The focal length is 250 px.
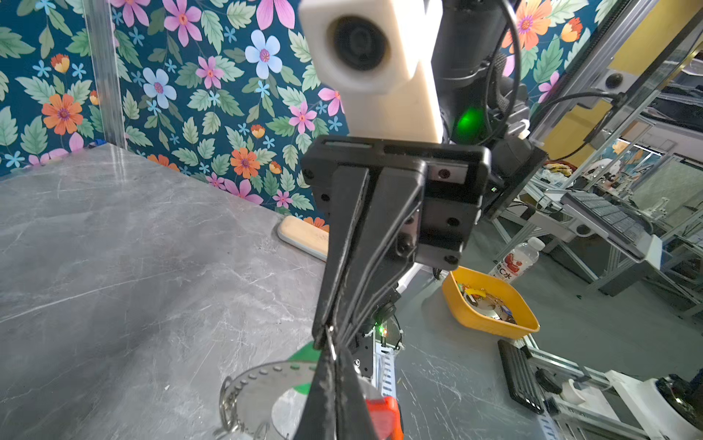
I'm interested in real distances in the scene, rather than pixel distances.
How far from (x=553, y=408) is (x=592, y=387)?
22.1cm

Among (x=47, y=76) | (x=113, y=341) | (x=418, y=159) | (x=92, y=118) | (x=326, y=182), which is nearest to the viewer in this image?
(x=418, y=159)

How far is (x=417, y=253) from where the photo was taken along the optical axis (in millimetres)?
155

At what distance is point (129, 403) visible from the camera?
31.8 cm

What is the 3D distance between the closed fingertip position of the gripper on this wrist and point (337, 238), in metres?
0.05

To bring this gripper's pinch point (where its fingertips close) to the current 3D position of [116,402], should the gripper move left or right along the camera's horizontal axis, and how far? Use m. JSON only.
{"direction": "left", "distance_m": 0.281}

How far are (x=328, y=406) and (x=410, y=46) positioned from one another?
0.11 metres

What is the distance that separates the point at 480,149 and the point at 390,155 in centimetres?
4.6

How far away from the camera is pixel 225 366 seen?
0.39m

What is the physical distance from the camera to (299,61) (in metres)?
0.57

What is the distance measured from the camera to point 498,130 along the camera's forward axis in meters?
0.20

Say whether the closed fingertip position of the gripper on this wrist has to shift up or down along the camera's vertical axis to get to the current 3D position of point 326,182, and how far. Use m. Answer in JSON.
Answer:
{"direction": "up", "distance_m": 0.074}

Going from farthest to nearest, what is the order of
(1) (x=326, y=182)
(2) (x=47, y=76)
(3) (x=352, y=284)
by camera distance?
(2) (x=47, y=76) → (1) (x=326, y=182) → (3) (x=352, y=284)

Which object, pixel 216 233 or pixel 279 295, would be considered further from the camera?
pixel 216 233

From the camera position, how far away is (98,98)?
0.64 metres

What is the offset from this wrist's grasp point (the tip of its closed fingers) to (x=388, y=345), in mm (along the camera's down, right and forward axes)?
(189, 108, 417)

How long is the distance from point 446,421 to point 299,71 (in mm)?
746

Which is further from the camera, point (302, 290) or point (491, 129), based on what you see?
point (302, 290)

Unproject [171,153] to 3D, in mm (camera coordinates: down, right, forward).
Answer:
(-191, -492, 730)

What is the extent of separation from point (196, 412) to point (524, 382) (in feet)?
2.18

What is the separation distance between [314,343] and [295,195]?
2.228ft

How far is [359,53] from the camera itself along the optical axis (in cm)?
9.0

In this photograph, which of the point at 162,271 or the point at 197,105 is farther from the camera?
the point at 197,105

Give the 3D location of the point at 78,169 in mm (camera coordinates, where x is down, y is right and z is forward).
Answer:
(-114, -593, 561)

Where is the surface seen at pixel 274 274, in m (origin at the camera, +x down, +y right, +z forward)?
(0.108, -0.139, 0.547)

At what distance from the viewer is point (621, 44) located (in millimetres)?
457

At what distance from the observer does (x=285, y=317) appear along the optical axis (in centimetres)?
48.3
